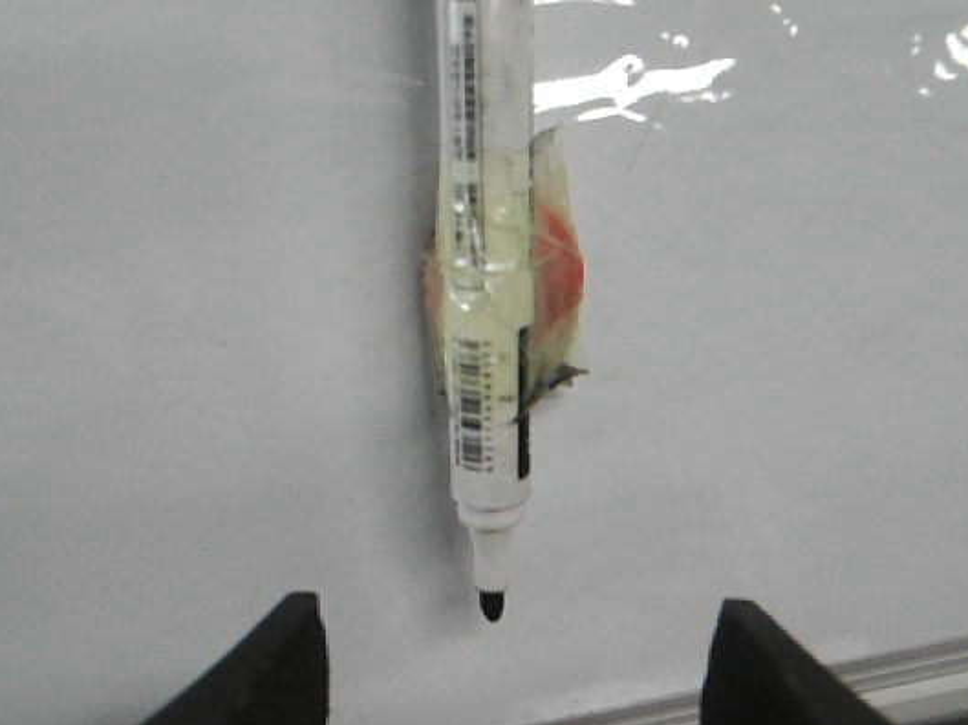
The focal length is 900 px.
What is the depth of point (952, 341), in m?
0.194
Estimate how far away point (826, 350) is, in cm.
18.9
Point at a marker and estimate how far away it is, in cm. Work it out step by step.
Pixel: (485, 35)
Opposite edges: (443, 311), (533, 311)
Size in the image = 533 - 443 = 90 px
Real size ≈ 1.5 cm
Depth = focal length * real size / size in the image = 900 * 1.5 / 90 = 15.0 cm
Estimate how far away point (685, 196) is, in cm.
17.4
